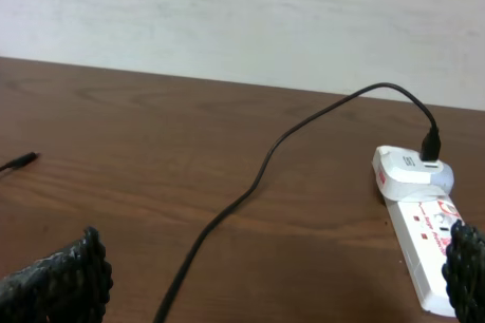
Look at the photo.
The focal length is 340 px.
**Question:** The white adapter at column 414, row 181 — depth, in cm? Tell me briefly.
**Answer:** That's 32.4 cm.

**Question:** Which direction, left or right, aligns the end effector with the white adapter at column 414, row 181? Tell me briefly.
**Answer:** I'm going with right.

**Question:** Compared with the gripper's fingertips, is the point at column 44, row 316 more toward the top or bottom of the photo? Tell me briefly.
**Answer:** The point at column 44, row 316 is closer to the bottom edge than the gripper's fingertips.

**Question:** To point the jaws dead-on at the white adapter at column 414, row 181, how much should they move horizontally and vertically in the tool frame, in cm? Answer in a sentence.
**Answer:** It's 13.4 cm right and 9.8 cm down in the gripper's frame.

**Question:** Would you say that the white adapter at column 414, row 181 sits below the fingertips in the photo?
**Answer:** No.

